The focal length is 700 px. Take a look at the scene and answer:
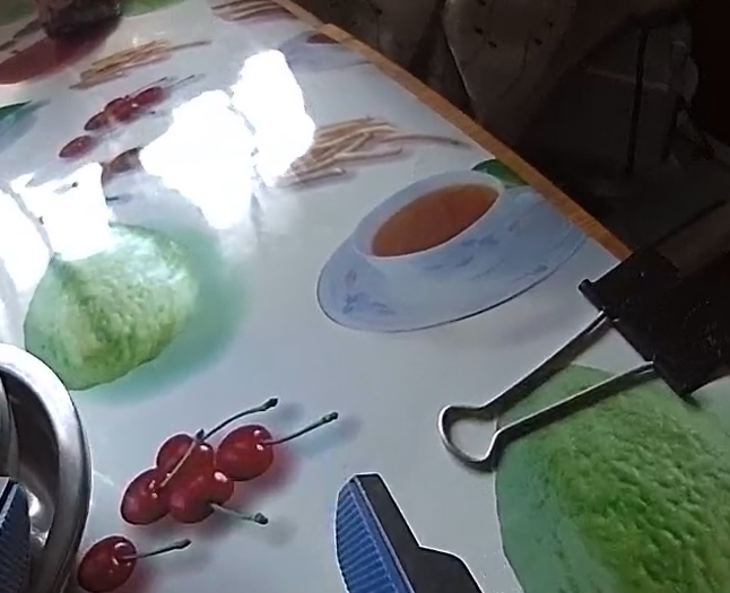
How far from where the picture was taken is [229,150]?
307 mm

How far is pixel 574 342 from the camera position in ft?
0.672

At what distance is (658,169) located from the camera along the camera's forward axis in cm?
67.0

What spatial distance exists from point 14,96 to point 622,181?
559 millimetres

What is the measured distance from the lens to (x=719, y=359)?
18.8cm

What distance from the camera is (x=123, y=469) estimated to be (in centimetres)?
19.9

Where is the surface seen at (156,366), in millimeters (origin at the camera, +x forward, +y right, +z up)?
(226, -70, -24)

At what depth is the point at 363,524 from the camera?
0.104 metres

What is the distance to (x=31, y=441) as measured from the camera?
16.8cm

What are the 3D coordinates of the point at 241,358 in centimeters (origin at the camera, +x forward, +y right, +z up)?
(22.3, -4.0, -2.0)

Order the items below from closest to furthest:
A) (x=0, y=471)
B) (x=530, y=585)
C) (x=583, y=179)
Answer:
1. (x=0, y=471)
2. (x=530, y=585)
3. (x=583, y=179)

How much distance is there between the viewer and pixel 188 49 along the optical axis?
1.306 ft

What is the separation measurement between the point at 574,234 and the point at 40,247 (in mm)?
225

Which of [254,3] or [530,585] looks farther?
[254,3]

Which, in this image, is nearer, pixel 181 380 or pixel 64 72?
pixel 181 380

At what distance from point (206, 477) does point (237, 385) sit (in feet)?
0.108

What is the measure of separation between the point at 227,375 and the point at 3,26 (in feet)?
1.693

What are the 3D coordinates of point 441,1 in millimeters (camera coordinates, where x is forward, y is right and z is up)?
(550, 75, 245)

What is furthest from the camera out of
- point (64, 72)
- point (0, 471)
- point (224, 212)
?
point (64, 72)

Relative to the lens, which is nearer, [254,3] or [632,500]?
[632,500]

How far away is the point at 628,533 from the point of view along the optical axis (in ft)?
0.526

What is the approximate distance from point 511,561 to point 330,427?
6.7 cm

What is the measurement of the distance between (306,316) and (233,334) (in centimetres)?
2.6
